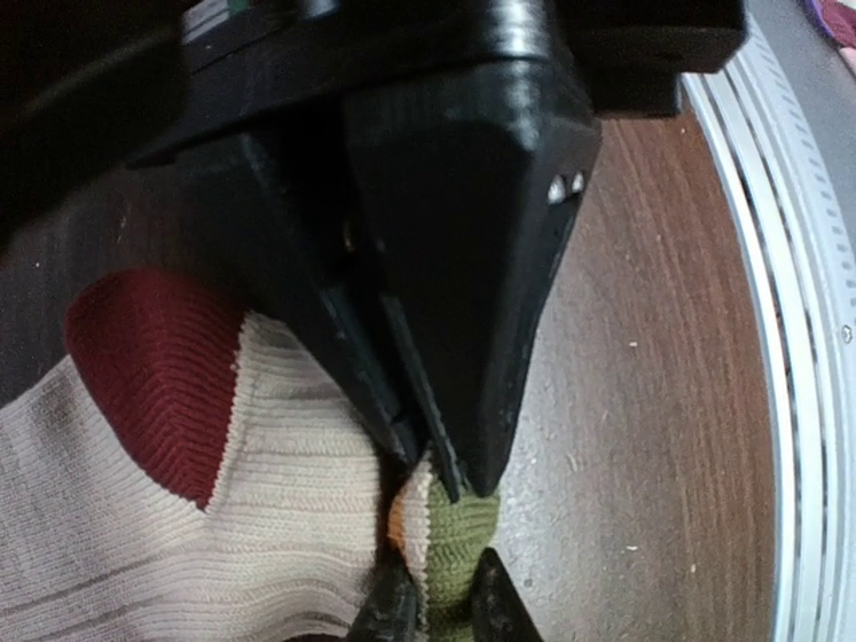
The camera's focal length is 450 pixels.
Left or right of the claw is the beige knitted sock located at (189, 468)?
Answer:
left
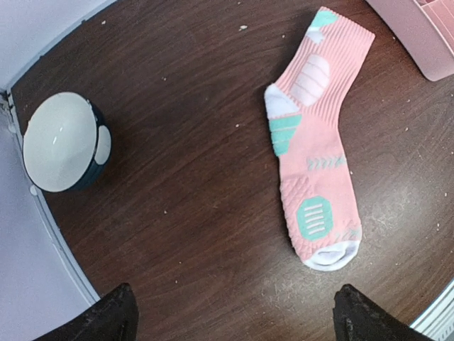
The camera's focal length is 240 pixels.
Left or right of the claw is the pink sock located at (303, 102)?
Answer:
right
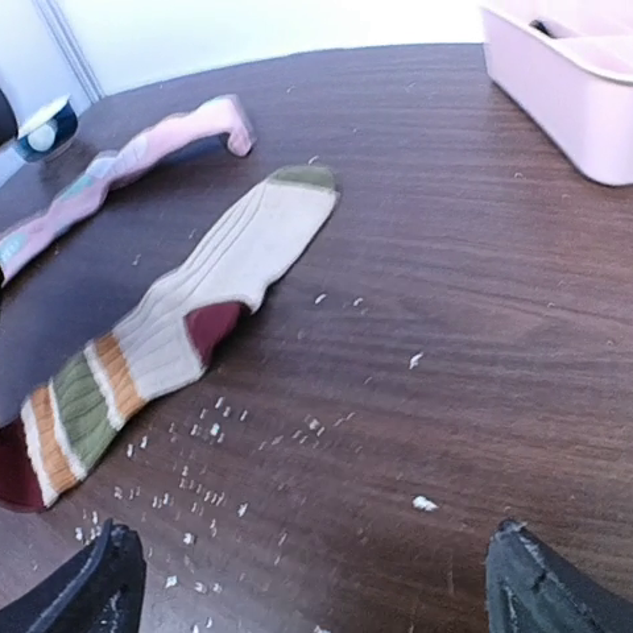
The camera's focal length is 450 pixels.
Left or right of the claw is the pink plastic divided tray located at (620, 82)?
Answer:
right
